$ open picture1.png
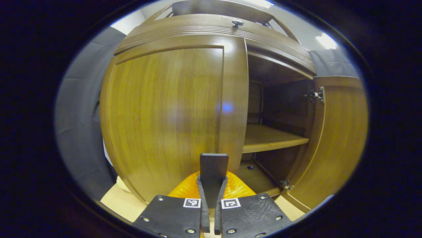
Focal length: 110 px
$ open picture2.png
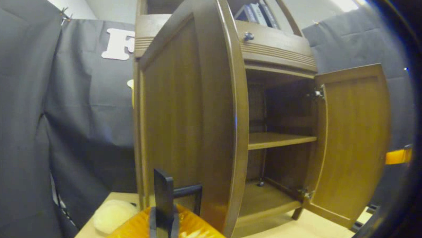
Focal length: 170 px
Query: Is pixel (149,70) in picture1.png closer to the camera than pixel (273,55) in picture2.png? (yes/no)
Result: Yes
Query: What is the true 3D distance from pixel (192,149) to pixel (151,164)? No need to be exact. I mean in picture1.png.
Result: About 9 cm
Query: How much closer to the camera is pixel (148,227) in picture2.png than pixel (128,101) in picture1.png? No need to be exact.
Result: 4 cm
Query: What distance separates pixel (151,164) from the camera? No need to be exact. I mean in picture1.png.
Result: About 15 cm
